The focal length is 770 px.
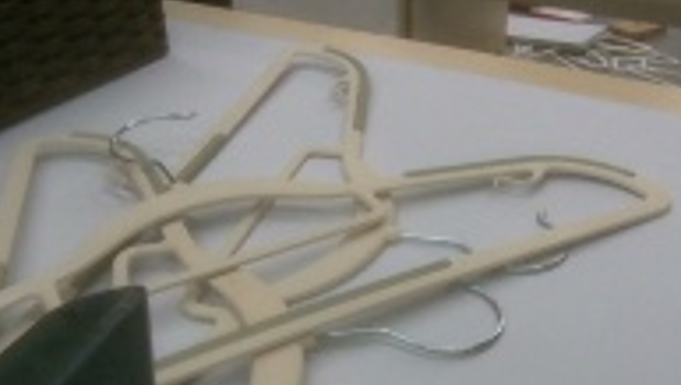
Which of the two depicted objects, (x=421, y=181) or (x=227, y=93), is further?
(x=227, y=93)

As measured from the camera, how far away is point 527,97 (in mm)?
492

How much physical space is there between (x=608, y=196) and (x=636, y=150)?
54 millimetres

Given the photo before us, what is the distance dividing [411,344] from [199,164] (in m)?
0.184

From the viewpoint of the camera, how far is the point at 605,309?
30.7 centimetres

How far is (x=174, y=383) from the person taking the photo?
0.276 metres

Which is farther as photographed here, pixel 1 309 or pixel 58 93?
pixel 58 93

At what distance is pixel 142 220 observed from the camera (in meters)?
0.374

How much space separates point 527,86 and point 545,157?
10.5 cm

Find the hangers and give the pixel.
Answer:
(231, 259)

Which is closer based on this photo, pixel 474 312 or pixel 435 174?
pixel 474 312

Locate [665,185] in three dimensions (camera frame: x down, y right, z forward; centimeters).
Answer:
(-0.4, 16.8, 39.1)

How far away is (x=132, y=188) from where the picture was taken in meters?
0.411

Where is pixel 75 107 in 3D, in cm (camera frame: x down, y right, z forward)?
(-5.2, -16.7, 50.1)

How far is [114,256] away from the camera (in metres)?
0.353

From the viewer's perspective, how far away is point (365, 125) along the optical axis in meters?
0.461

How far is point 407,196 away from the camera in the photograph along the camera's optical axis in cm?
39.3

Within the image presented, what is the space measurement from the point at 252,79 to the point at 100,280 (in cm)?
23.1
